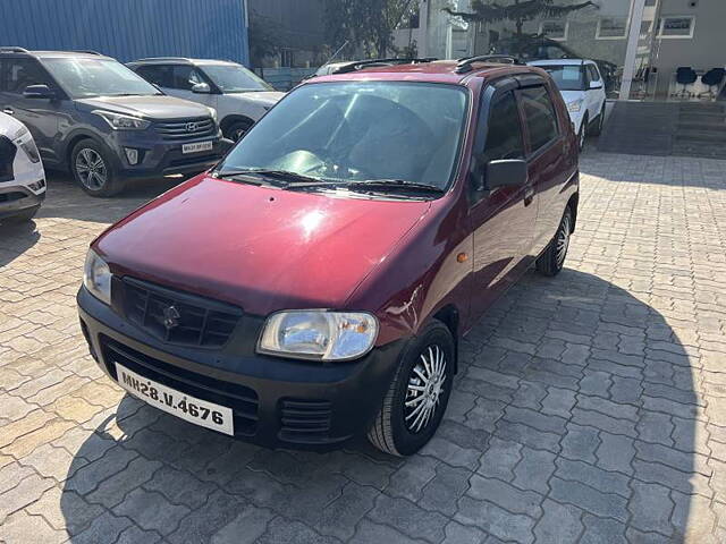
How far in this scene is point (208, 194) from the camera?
9.47ft

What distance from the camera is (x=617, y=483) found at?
97.7 inches

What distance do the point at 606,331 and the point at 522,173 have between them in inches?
67.4

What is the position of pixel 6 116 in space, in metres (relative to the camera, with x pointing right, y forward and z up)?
(-3.73, 5.67, 1.63)

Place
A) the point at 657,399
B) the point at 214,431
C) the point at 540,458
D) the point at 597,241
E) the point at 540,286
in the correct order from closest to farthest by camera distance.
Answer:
the point at 214,431, the point at 540,458, the point at 657,399, the point at 540,286, the point at 597,241

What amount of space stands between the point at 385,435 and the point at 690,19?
2215 cm

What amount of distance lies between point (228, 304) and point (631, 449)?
2.09m

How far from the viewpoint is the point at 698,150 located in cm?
1252

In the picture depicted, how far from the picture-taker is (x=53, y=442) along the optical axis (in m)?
2.71

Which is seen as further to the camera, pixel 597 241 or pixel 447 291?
pixel 597 241

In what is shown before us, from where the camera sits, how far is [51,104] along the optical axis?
23.4 feet

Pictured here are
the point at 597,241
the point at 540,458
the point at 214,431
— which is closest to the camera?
the point at 214,431

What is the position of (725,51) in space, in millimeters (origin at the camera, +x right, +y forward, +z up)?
(12498, 18688, 7609)

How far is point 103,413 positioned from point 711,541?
293 centimetres

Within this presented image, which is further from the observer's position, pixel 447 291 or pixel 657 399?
pixel 657 399

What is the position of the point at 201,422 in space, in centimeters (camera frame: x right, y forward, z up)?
(-67, 226, -63)

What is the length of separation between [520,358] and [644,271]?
2332mm

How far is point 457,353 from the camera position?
2.82 metres

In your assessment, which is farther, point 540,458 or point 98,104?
point 98,104

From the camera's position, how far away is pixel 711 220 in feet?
22.7

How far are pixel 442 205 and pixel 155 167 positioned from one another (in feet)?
17.7

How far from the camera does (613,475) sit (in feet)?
8.30

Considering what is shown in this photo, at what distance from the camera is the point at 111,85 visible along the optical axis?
7.66m
